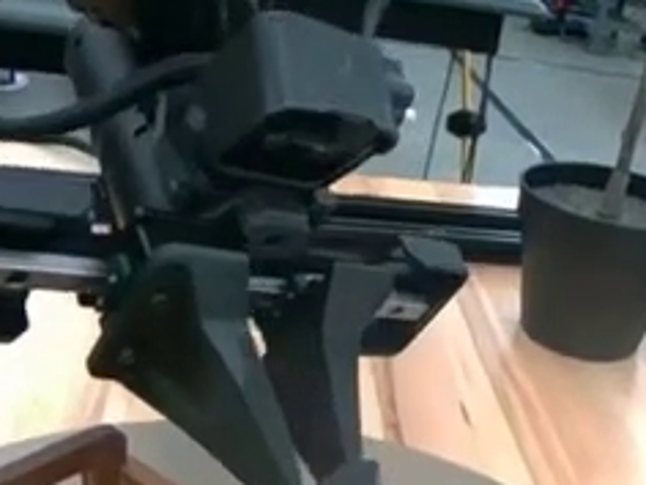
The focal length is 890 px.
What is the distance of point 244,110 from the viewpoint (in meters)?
0.272

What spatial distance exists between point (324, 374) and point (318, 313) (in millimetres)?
21

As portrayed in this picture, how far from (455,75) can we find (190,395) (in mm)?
1127

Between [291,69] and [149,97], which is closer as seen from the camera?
[291,69]

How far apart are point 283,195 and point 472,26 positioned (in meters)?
0.780

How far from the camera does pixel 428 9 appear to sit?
1012 millimetres

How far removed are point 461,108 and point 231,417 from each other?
1116mm

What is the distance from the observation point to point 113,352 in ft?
0.911

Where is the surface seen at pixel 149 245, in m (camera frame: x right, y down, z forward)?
(-0.048, 0.002, 0.268)

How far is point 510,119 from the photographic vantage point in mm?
3771

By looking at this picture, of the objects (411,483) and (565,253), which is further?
(565,253)

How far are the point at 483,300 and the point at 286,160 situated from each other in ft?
1.153

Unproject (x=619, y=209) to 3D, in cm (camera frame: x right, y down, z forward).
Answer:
(18.3, -2.1, 53.3)

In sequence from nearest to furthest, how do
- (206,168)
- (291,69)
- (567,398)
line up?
(291,69), (206,168), (567,398)

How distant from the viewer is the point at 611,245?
498 mm

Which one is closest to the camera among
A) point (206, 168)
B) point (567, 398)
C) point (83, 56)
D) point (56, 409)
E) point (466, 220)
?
point (206, 168)

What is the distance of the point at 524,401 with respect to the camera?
49.0cm

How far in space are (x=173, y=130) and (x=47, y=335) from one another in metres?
0.254

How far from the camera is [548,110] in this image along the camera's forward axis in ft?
13.596

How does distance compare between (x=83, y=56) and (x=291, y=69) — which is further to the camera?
(x=83, y=56)

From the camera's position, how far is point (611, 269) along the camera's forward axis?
19.94 inches

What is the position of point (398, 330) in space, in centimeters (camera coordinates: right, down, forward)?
(3.2, 3.6, 36.5)

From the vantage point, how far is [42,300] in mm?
553
